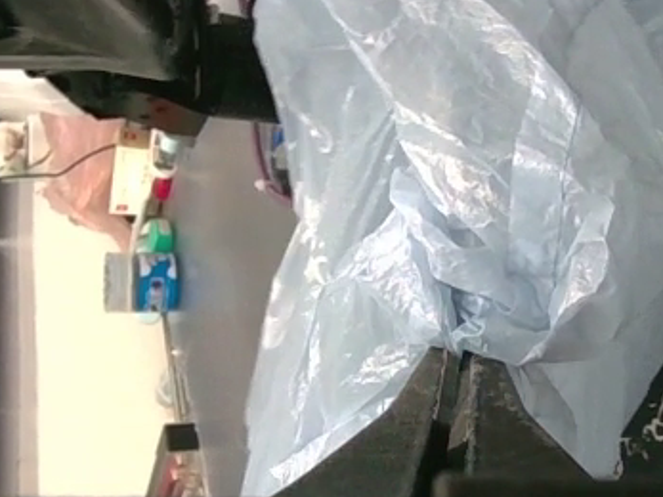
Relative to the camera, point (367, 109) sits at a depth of 17 centimetres.
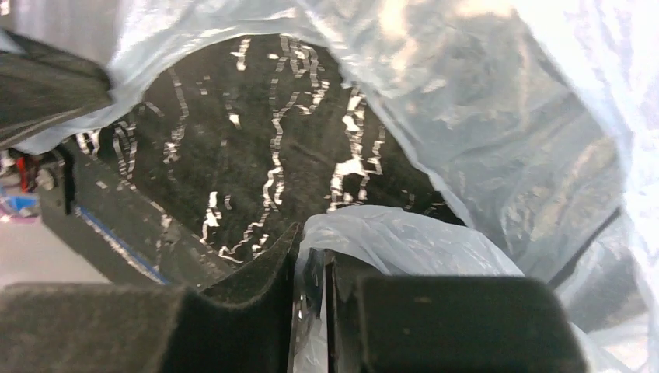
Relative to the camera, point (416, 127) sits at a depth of 14 centimetres.
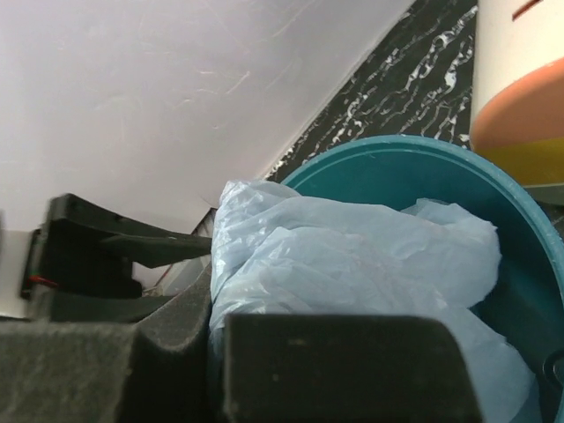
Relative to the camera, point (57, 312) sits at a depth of 21 centimetres.
